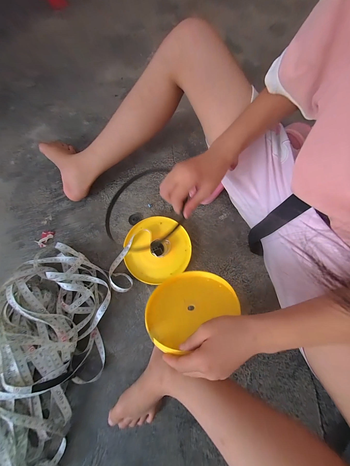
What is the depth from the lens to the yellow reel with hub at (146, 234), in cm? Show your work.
Edge pixels: (157, 216), (157, 285)
True span across the view ~ 15.7 cm
Apparent span = 285 - 216 = 69 px
Focal length ~ 180 px
Depth = focal length * true span / apparent span = 180 * 15.7 / 69 = 41.0 cm
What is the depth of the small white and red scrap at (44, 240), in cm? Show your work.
Edge pixels: (53, 231), (39, 247)
True span across the view ~ 5.0 cm
Apparent span = sqrt((53 - 39)**2 + (247 - 231)**2) = 21 px
Depth = focal length * true span / apparent span = 180 * 5.0 / 21 = 42.9 cm
